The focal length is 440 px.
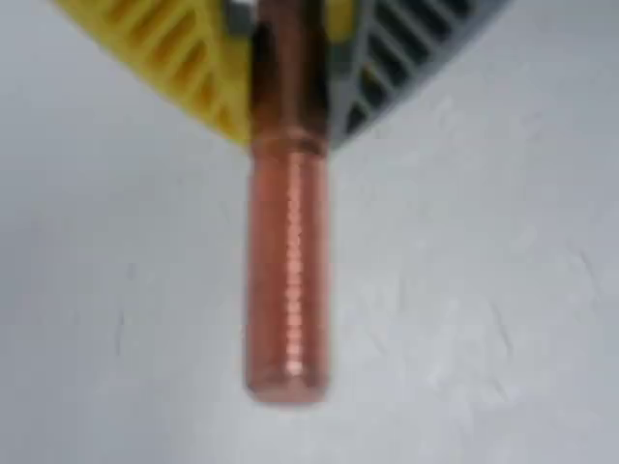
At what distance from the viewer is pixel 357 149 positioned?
0.679 feet

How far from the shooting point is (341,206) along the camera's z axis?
213 mm

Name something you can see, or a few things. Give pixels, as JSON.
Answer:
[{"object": "bolt", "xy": [287, 291]}]
